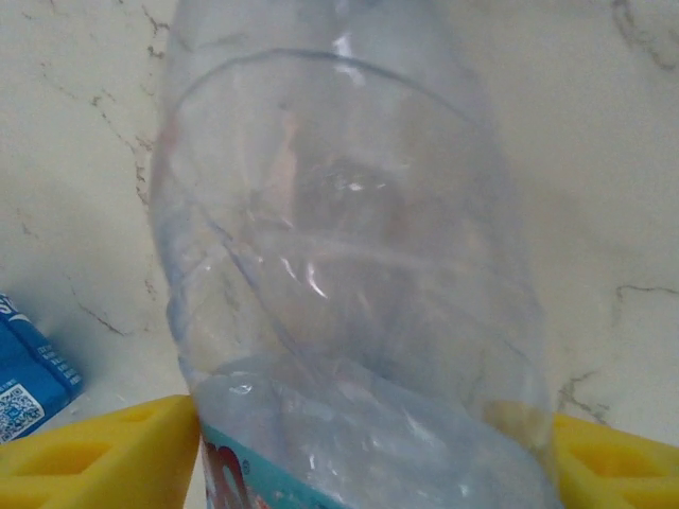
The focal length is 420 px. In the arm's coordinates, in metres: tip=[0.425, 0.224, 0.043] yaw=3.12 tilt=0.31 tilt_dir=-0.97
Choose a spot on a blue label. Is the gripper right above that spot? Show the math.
Blue label: at (244, 481)
Where the gripper would land: (341, 419)
Error right in the picture ~ -0.013 m
Error up in the picture ~ 0.000 m
Picture right, in the arm's axes = (cos(yaw), sin(yaw)) = (cos(3.12), sin(3.12)) = (-1.000, 0.022)
Picture up, in the arm's axes = (-sin(yaw), cos(yaw)) = (-0.022, -1.000)
Move = error right * picture right + error up * picture up = -0.013 * (-1.000, 0.022) + 0.000 * (-0.022, -1.000) = (0.013, 0.000) m
Goal = tip + move = (0.425, 0.224) + (0.013, 0.000) = (0.438, 0.224) m
Distance to move = sqrt(0.013**2 + 0.000**2) = 0.013 m
Lined up (within 0.02 m)? 0.013 < 0.02, so yes
